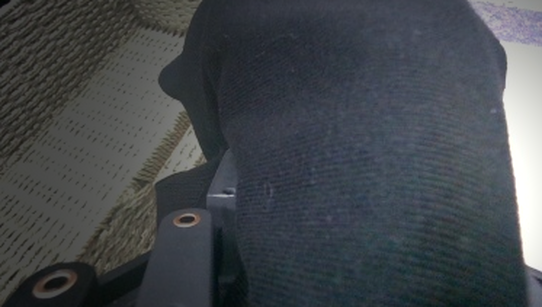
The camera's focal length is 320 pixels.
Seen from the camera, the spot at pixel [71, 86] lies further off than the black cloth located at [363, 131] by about 13.6 in.
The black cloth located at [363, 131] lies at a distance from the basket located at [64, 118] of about 17.0 in.
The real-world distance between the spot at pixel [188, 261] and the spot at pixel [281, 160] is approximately 1.2 in.
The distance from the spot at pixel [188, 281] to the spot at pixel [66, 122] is 15.9 in.
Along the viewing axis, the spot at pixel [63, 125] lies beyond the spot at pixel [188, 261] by 12.5 in.
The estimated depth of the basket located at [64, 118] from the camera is 15.4 in.
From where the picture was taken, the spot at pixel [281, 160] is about 2.5 in away.
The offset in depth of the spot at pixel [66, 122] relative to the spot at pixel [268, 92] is 12.5 in.
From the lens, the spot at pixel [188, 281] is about 2.4 in away.
